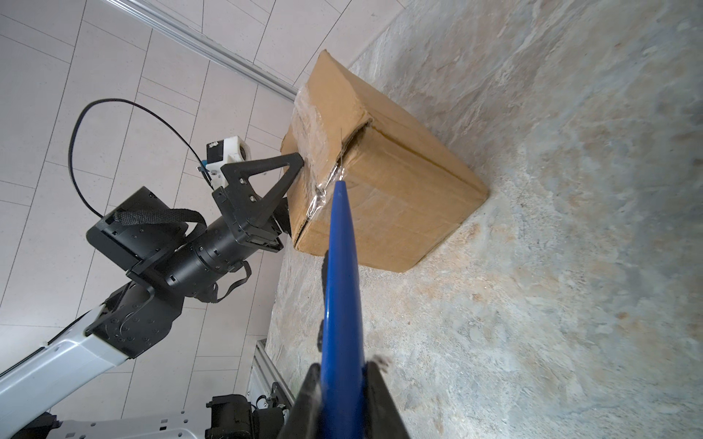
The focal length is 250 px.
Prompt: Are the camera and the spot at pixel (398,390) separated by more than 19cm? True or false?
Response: true

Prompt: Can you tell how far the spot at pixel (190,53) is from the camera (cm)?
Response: 65.9cm

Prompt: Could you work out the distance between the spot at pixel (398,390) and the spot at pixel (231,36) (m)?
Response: 0.807m

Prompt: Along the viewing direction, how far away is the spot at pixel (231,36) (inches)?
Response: 24.8in

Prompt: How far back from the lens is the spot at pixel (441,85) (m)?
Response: 0.331m

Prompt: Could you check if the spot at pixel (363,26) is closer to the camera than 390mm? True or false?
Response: false

